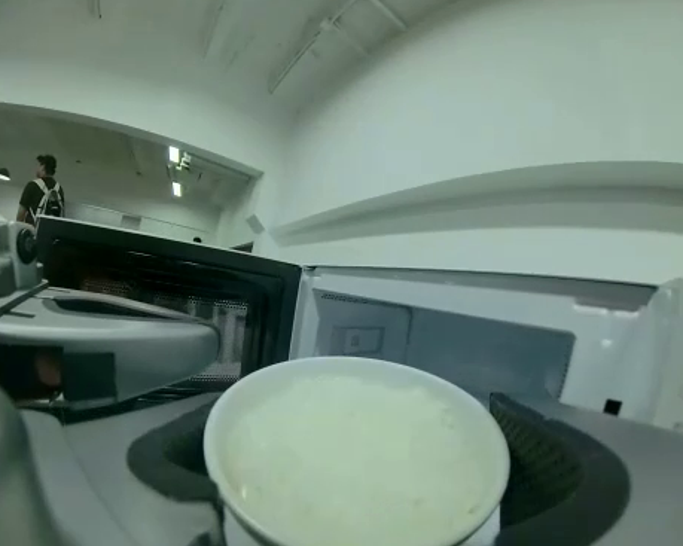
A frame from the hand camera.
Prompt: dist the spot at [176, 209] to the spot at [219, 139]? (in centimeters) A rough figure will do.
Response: 403 cm

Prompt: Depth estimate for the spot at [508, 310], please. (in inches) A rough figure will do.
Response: 4 in

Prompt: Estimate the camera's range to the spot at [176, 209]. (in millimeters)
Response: 4898 mm

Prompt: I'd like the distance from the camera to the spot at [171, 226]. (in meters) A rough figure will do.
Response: 4.98 m

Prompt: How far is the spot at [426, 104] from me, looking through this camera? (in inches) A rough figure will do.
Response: 37 in

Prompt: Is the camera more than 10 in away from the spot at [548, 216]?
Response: yes

